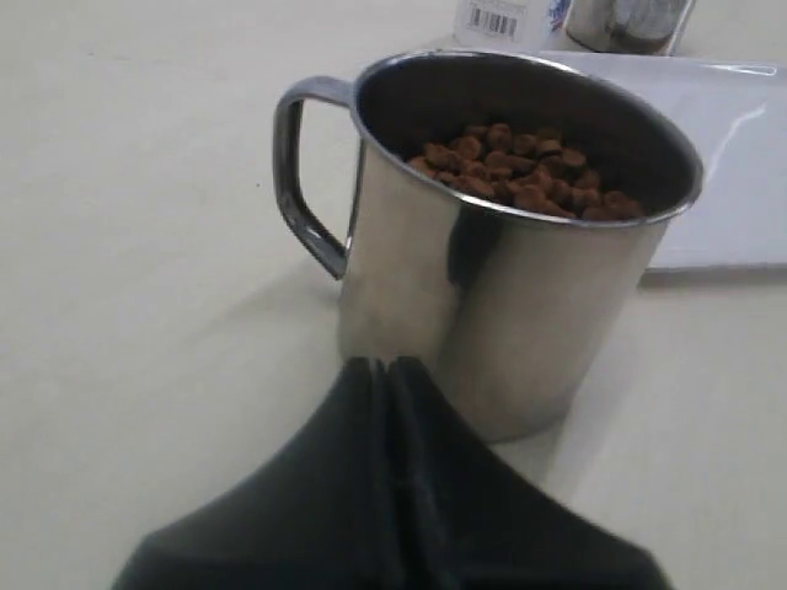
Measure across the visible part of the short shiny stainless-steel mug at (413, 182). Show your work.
Actual span ≈ 11.2 cm
Endpoints: (279, 104), (622, 303)
Span in pixels = √((622 - 279)² + (303 - 104)²) = 397 px
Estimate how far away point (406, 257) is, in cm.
14.0
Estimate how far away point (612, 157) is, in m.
0.173
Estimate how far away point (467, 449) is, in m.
0.082
